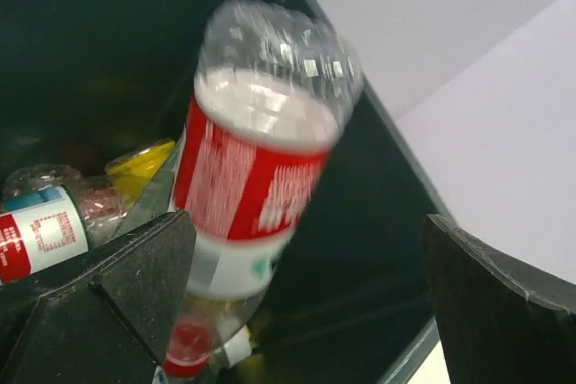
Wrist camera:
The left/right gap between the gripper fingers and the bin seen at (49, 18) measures 6.0 inches to the left.
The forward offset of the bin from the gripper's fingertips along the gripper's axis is 5.6 inches.
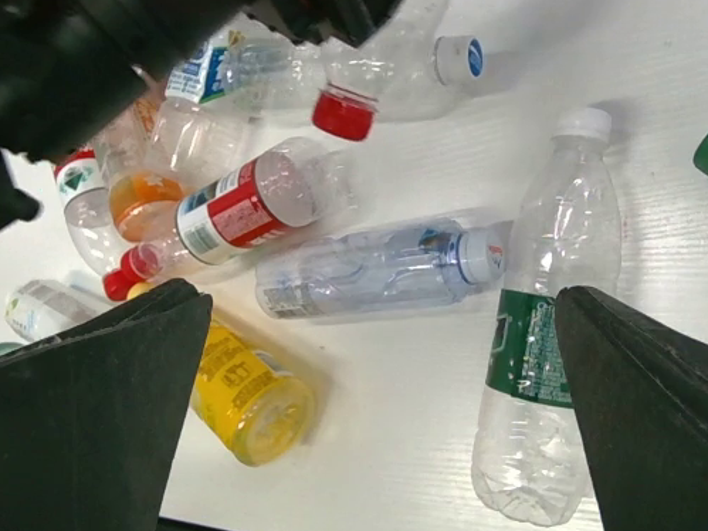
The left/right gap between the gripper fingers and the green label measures 2.9 inches to the right.
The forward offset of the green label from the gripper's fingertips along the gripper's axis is 2.2 inches.
